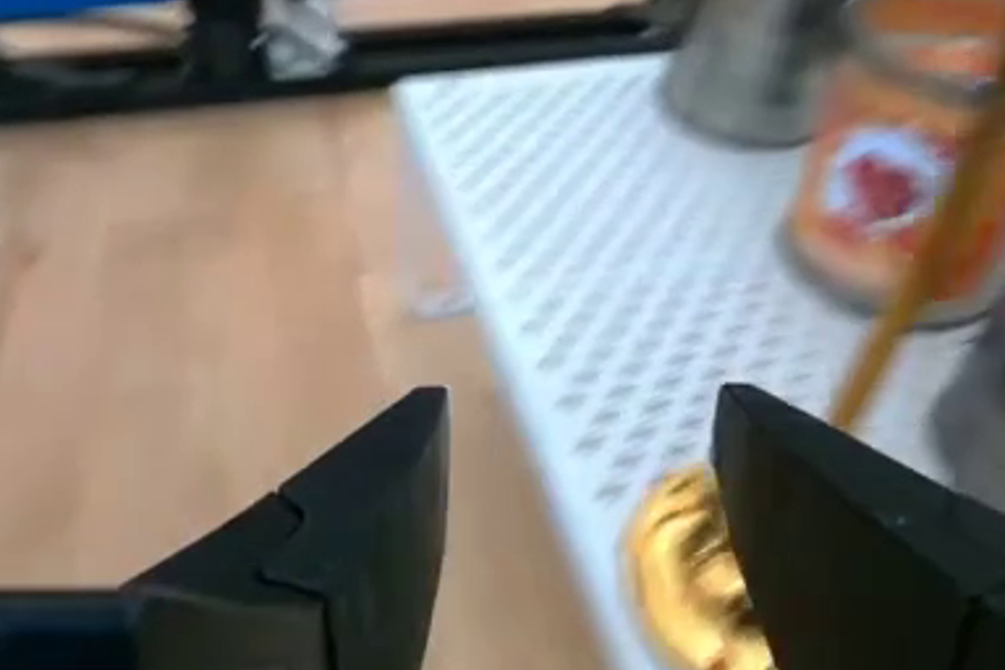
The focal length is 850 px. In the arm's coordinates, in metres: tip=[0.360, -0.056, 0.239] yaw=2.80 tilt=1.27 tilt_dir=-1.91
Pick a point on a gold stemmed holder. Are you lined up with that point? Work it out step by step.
Gold stemmed holder: pixel (679, 553)
Where the gripper would land if it went straight down: below the image
Gap right in the image: about 0.034 m
Gap up in the image: about 0.045 m
Image right, in the arm's axes = (cos(yaw), sin(yaw)) = (cos(2.80), sin(2.80)) = (-0.942, 0.335)
Image up, in the arm's axes = (-sin(yaw), cos(yaw)) = (-0.335, -0.942)
Move = gap right * image right + gap up * image up = 0.034 * (-0.942, 0.335) + 0.045 * (-0.335, -0.942) = (-0.047, -0.031) m
Goal = tip + move = (0.360, -0.056) + (-0.047, -0.031) = (0.313, -0.087) m
Length of the move = sqrt((-0.047)^2 + (-0.031)^2) = 0.056 m
Lined up (within 0.02 m)? 0.056 >= 0.02, so no
